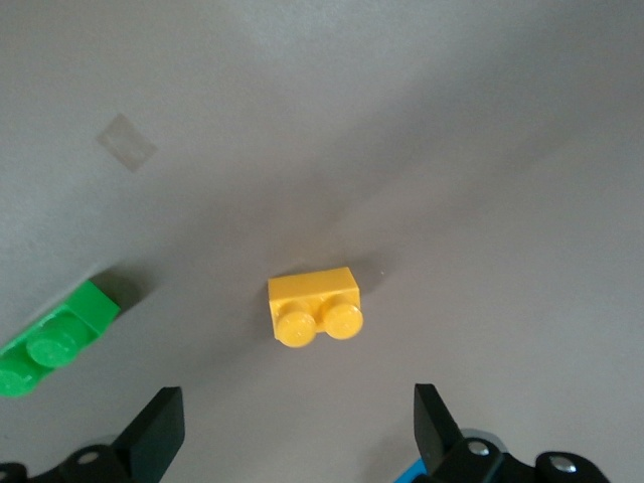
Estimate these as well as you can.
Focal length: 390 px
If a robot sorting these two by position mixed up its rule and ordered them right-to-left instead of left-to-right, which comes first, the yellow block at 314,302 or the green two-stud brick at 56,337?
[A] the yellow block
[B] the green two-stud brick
A
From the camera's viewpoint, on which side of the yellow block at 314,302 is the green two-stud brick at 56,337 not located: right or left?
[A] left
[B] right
B
